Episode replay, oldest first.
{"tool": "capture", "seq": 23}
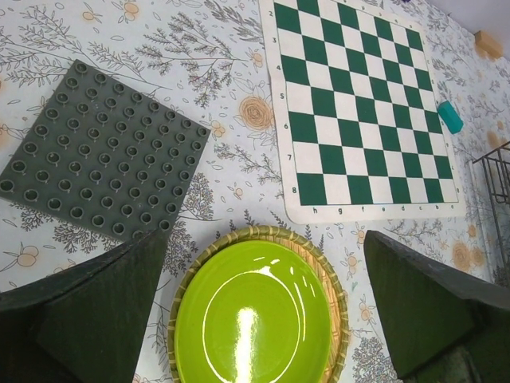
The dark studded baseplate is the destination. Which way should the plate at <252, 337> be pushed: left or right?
left
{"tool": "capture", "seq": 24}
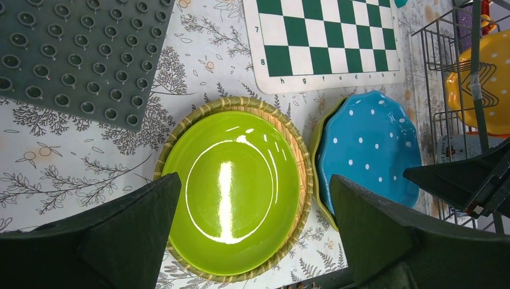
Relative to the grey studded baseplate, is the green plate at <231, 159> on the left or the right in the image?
right
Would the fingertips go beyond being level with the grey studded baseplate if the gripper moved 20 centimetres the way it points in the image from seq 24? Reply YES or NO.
YES
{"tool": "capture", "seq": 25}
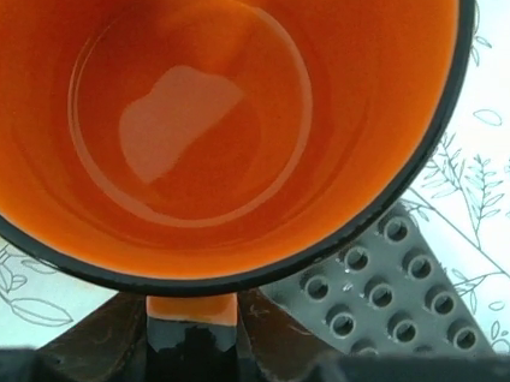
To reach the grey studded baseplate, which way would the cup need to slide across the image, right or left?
right
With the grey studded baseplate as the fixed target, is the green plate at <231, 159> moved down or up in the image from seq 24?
up
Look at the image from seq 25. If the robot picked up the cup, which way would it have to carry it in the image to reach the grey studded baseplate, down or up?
down
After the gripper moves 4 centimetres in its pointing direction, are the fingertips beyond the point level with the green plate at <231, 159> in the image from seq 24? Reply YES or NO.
NO
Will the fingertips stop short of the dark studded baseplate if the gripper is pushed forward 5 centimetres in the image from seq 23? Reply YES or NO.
YES
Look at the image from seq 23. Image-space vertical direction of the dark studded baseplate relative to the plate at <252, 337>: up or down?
up
